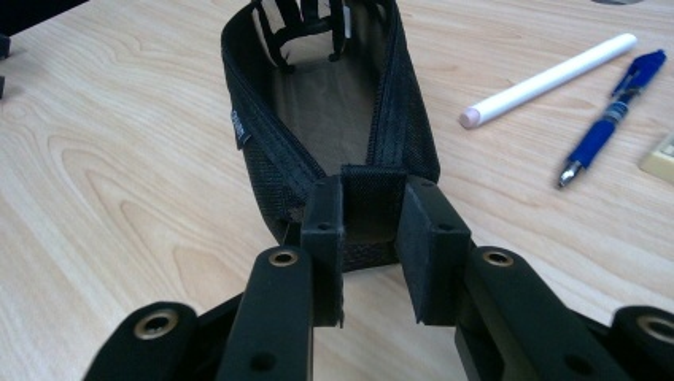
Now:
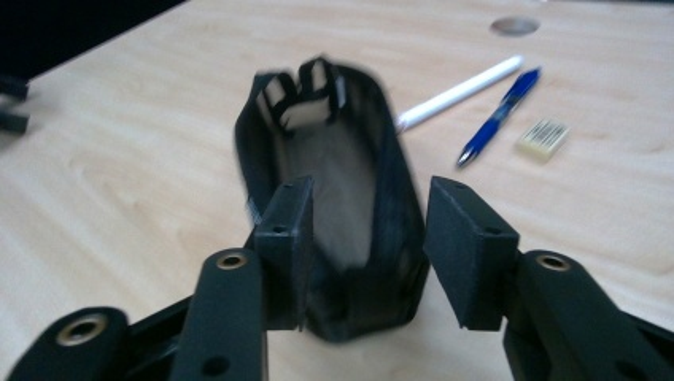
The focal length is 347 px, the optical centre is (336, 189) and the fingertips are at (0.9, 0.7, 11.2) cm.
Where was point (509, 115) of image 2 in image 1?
[625, 115]
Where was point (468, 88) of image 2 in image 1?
[562, 72]
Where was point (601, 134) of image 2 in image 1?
out of view
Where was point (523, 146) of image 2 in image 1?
[656, 163]
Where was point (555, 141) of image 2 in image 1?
out of view
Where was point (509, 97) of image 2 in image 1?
[624, 90]
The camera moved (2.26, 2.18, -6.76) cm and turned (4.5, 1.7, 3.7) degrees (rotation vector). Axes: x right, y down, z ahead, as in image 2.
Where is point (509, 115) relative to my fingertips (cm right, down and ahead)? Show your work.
Same point in image 1: (625, 115)
Lens distortion: small
Corrected for the turn = (625, 115) rotated by (-4.5, -1.7, -3.7) degrees = (600, 127)
Disparity in x = 600 - 509 = 91 px
Pixels from centre = 600 - 336 = 264 px
Depth = (focal length * move right - pixels from centre * move ahead) / disparity = (347 * 2.26 - 264 * (-6.76)) / 91 = (784.22 - (-1784.64)) / 91 = 2568.86 / 91 = 28.2 cm
Right of the camera = (x - centre x) * depth / focal length = (509 - 336) * 28.2 / 347 = 14.1 cm
Down from the camera = (y - centre y) * depth / focal length = (115 - 189) * 28.2 / 347 = -6.0 cm
From the fingertips = (right, down, depth) - fingertips = (14.1, -6.0, 28.2) - (0.9, 0.7, 11.2) = (13.2, -6.7, 17.0) cm
Would the fingertips close on that exact spot? no
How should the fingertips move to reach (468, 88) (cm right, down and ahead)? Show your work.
Same point in image 1: (562, 72)
Lens distortion: small
Corrected for the turn = (562, 72) rotated by (-4.5, -1.7, -3.7) degrees = (536, 90)
Disparity in x = 536 - 468 = 68 px
Pixels from centre = 536 - 336 = 200 px
Depth = (focal length * move right - pixels from centre * move ahead) / disparity = (347 * 2.26 - 200 * (-6.76)) / 68 = (784.22 - (-1352)) / 68 = 2136.22 / 68 = 31.4 cm
Right of the camera ≈ 12.0 cm
Down from the camera ≈ -9.3 cm
From the fingertips = (right, down, depth) - fingertips = (12.0, -9.3, 31.4) - (0.9, 0.7, 11.2) = (11.1, -10.0, 20.2) cm
Would the fingertips close on that exact spot? no
